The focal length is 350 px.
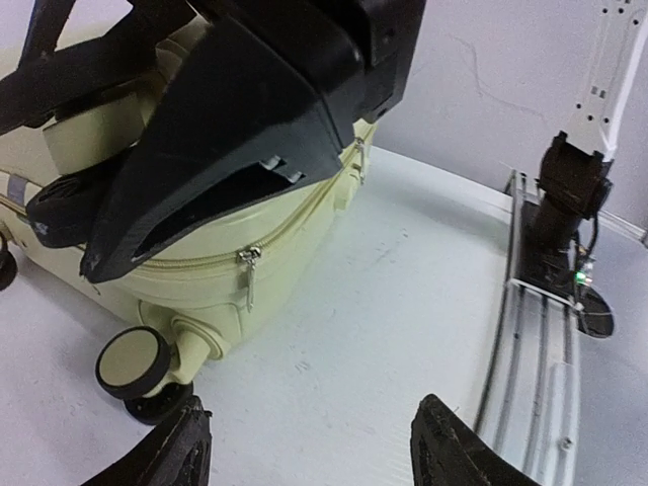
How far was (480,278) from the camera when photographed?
1.169 feet

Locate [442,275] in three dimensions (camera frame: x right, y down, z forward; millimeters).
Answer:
(137, 41, 356)

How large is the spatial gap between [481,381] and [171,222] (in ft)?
0.90

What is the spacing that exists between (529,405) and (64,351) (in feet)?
1.29

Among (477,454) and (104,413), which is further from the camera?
(104,413)

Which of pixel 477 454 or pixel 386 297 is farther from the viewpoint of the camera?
pixel 386 297

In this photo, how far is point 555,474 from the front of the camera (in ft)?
0.56

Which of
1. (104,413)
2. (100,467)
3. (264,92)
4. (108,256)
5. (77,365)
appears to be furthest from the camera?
(77,365)

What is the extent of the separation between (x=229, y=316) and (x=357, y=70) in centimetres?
18.9

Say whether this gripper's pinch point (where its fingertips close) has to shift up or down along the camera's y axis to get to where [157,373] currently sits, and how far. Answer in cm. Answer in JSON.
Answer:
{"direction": "down", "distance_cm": 3.0}

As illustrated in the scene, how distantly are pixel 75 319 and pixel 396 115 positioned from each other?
1.897 ft

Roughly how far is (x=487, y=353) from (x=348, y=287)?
0.15 metres

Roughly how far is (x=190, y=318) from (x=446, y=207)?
1.262 ft

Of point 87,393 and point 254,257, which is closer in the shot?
point 254,257

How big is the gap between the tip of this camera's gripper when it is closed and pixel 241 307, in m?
0.13

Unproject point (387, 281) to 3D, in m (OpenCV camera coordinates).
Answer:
(0.072, 0.044, 0.343)

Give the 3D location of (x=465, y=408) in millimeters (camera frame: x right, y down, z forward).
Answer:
(118, 135, 234)

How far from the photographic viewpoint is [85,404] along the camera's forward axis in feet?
0.67

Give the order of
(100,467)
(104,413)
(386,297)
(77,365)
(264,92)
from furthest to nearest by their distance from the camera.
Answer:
(386,297) → (77,365) → (104,413) → (100,467) → (264,92)

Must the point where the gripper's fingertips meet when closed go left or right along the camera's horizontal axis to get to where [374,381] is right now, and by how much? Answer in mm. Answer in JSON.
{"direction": "right", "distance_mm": 47}

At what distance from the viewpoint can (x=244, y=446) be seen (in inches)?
7.99

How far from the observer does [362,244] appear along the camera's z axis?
38.8 cm

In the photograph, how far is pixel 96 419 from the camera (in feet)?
0.65

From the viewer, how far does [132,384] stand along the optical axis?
177 millimetres

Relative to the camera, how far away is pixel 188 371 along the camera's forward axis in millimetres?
204

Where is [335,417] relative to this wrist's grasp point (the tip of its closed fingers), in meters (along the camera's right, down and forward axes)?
(0.015, 0.076, 0.133)

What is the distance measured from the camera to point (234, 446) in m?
0.20
